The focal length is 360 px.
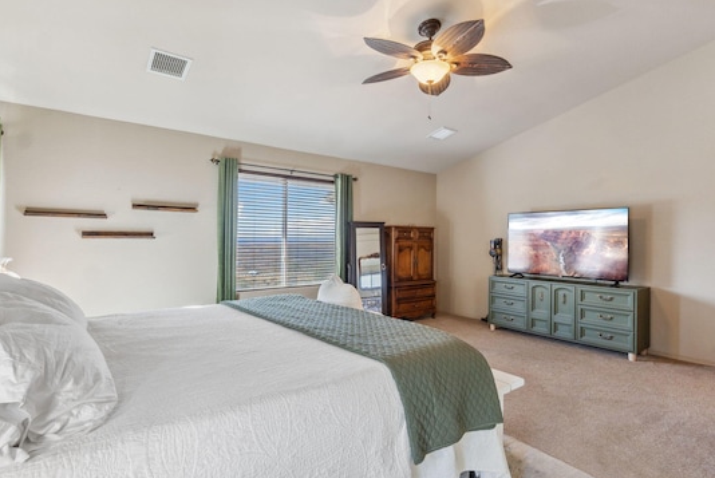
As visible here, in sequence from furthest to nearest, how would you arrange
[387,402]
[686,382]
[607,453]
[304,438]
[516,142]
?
[516,142] → [686,382] → [607,453] → [387,402] → [304,438]

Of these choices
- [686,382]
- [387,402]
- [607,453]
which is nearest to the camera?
[387,402]

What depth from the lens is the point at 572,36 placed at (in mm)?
3175

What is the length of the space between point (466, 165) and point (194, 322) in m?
4.93

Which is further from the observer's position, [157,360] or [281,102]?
[281,102]

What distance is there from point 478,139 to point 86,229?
488 centimetres

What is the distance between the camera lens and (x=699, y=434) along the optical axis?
7.82 ft

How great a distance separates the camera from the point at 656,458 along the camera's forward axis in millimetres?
2127

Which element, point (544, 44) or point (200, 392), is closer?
point (200, 392)

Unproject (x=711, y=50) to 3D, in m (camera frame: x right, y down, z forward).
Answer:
(3.54, -1.88, 3.60)

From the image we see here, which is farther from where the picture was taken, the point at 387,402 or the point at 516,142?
the point at 516,142

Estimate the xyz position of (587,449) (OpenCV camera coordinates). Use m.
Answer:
(1.42, 1.30, 2.23)

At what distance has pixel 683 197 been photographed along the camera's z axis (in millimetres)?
3833

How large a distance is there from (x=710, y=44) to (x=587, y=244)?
89.0 inches

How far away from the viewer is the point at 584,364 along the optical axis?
369 centimetres

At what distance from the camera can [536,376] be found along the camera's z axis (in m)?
3.36

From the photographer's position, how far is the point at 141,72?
3072 millimetres

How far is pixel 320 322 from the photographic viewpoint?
7.49 feet

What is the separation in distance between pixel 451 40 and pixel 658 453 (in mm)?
2865

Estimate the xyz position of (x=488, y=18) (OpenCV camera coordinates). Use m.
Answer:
(1.02, -1.72, 2.84)

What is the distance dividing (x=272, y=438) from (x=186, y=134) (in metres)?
3.85

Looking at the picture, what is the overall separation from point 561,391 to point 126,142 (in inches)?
187

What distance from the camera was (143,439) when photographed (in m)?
1.01
